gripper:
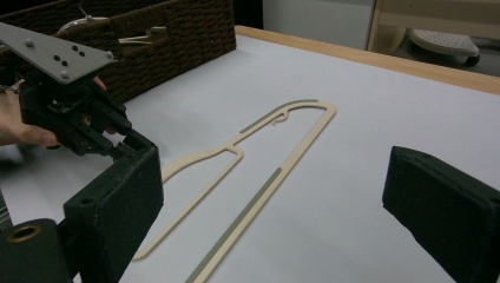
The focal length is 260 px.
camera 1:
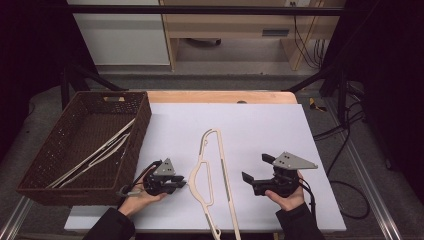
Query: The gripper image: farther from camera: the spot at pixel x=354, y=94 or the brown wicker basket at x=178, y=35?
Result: The brown wicker basket at x=178, y=35
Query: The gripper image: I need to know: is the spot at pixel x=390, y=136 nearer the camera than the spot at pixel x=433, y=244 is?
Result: No
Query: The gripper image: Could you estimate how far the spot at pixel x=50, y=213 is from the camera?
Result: ~265 mm
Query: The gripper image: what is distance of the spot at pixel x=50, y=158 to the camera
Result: ~334 mm
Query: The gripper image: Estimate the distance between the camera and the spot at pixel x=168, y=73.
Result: ~448 mm
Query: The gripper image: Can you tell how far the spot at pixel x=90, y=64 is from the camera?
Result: ~249 mm
